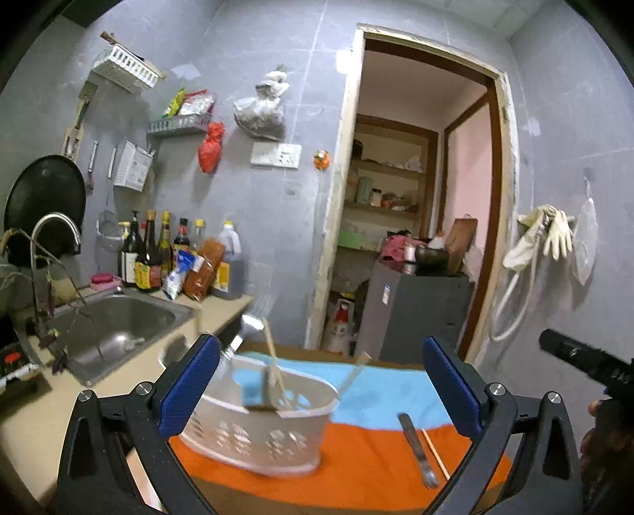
What's the distance from my viewpoint to the spot at pixel (460, 293)? Tell me briefly.
About 1180 millimetres from the camera.
Which of the spot at pixel (377, 213) and the spot at pixel (219, 163) is at the front, depth-wise? Tell me briefly.
Should be the spot at pixel (219, 163).
What's the camera's distance to the spot at pixel (190, 94)? Tell me briefly.
Roughly 706 millimetres.
How far away does the spot at pixel (507, 353) sit from the point where this was shot? Tell me briefly.
758 millimetres or so.
How far off is the spot at pixel (239, 88) from whoever took this picture? Tell me briefly.
About 733 millimetres from the camera.
Depth reading at the spot at pixel (254, 126)? Tell me briefly.
Close to 685 millimetres.
